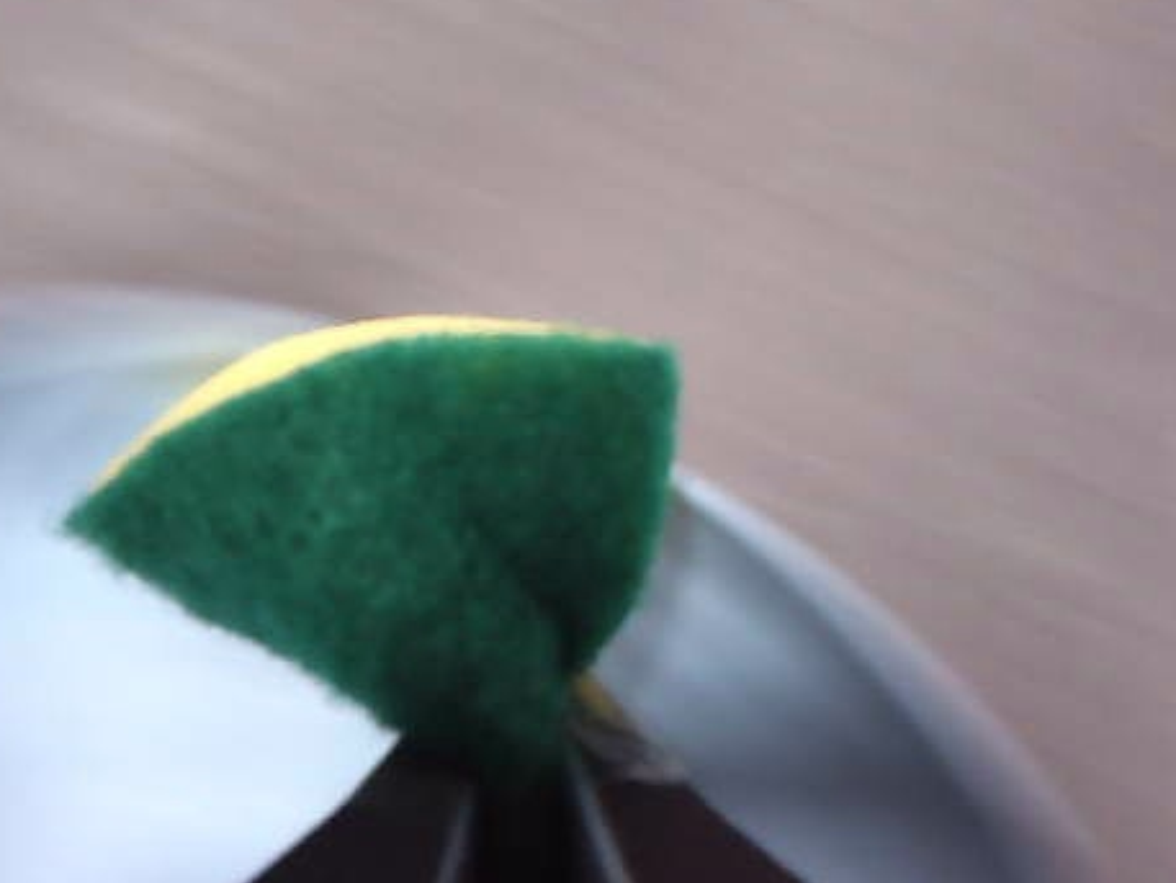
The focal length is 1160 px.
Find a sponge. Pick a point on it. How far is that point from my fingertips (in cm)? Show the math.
Where the fingertips would meet: at (518, 697), depth ≈ 13.4 cm
Sponge: at (415, 503), depth ≈ 10.3 cm
Ahead = object depth - fingertip depth = 10.3 - 13.4 = -3.1 cm
Right of the fingertips ≈ -0.9 cm
Down from the fingertips ≈ -2.3 cm
Distance = √(ahead² + right² + down²) = √((-3.1)² + (-0.9)² + (-2.3)²) = 4.0 cm
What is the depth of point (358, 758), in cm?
29.2
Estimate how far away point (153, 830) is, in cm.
27.8
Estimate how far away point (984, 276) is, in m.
0.413
